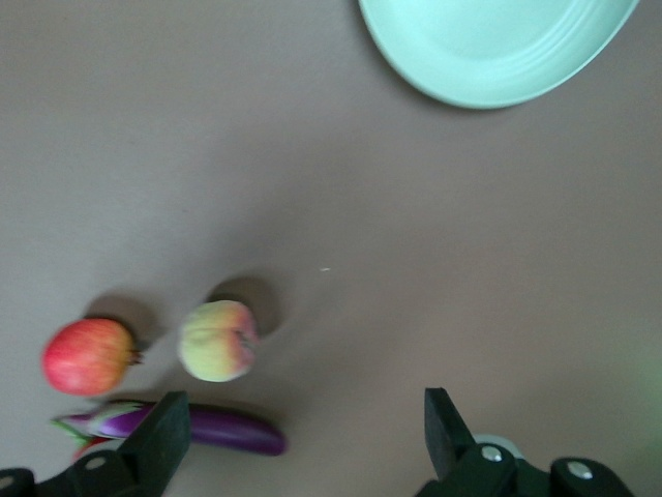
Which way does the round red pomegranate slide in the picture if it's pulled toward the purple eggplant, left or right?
right
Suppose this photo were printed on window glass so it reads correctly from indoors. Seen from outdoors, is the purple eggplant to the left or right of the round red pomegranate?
left
